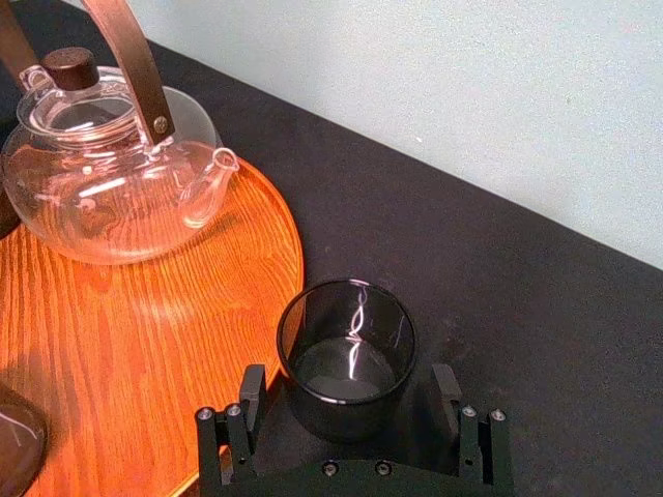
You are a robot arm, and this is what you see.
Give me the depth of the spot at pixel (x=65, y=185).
Around 24.0 cm.

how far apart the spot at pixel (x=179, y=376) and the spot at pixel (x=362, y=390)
Estimated: 10.4 cm.

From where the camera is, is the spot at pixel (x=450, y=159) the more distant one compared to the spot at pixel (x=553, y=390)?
yes

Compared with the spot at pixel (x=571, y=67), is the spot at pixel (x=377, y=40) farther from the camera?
yes

